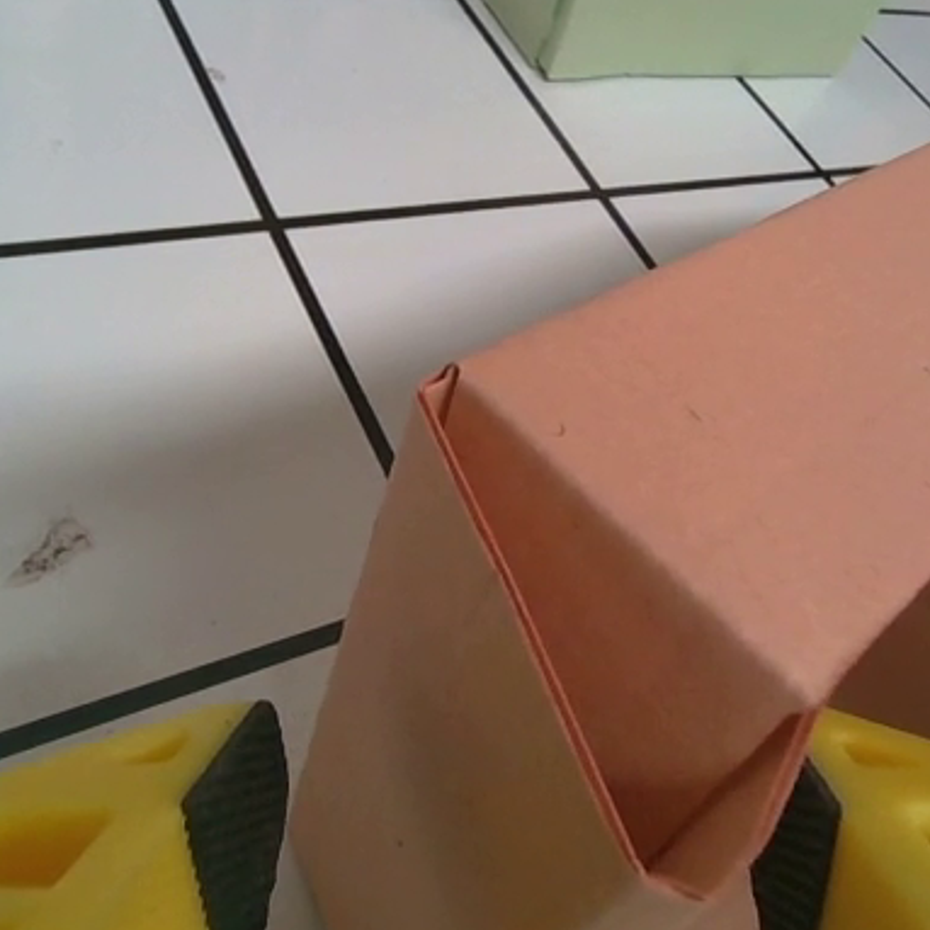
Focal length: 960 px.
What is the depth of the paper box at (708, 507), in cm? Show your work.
Actual size ≈ 3.6 cm
Endpoints: (494, 349), (879, 633)
Size in pixels = sqrt((879 - 494)^2 + (633 - 349)^2) = 478 px
Depth = focal length * actual size / size in pixels = 960 * 3.6 / 478 = 7.2 cm
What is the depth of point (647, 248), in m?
0.271
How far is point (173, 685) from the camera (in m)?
0.156
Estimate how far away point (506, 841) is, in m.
0.082
